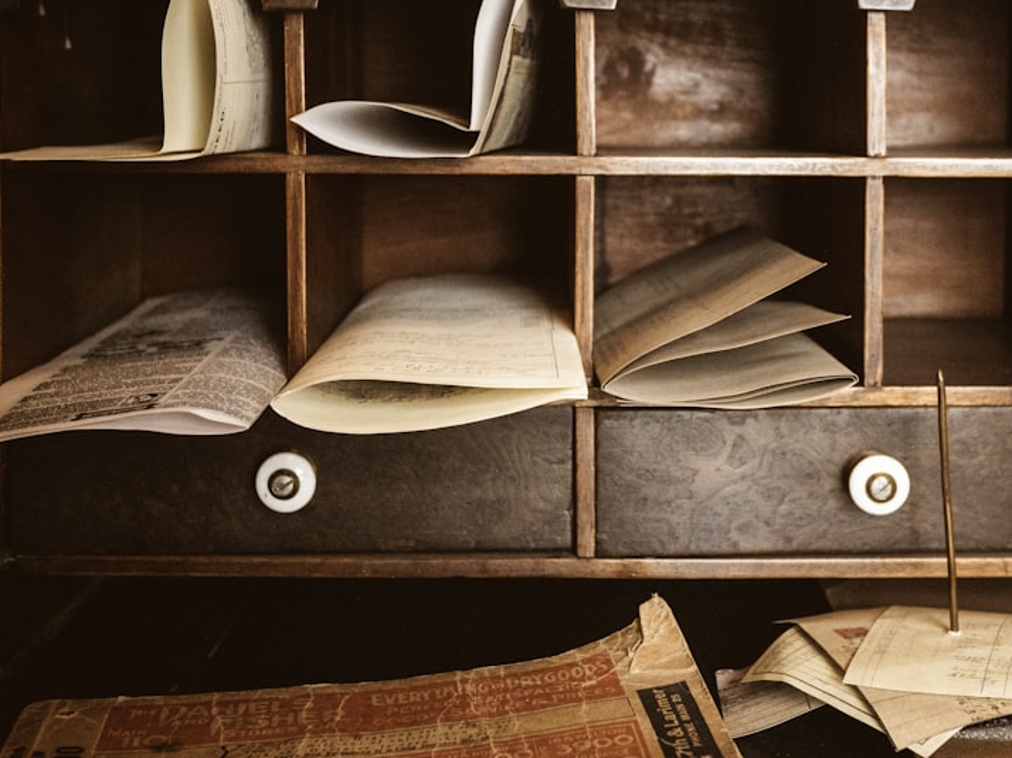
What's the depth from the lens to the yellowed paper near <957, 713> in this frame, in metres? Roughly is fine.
0.61
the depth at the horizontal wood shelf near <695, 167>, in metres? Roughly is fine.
0.69
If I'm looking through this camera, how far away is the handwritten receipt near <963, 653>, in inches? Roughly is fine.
25
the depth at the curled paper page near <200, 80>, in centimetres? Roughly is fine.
68
